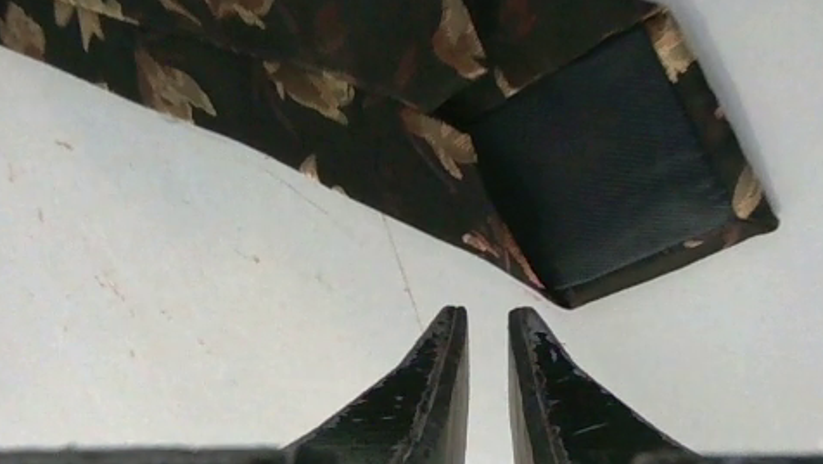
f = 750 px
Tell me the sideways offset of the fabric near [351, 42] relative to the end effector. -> left 33 mm
